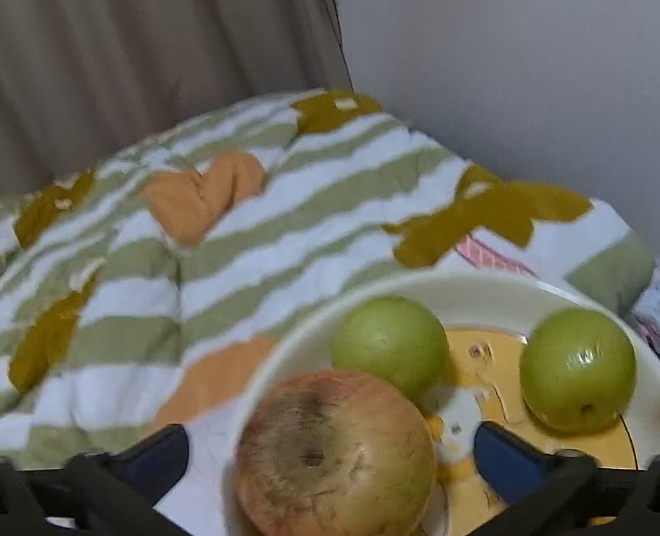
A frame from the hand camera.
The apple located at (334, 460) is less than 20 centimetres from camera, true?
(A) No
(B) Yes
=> B
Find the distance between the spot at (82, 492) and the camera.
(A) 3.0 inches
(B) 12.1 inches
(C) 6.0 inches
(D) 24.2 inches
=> A
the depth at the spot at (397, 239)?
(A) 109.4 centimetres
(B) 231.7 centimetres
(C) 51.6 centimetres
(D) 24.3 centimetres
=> C
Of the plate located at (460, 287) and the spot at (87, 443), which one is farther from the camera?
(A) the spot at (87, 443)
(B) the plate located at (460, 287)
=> A
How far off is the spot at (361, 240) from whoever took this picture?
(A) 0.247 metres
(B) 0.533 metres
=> B
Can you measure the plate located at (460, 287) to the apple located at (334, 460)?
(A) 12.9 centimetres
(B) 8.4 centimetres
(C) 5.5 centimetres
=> A
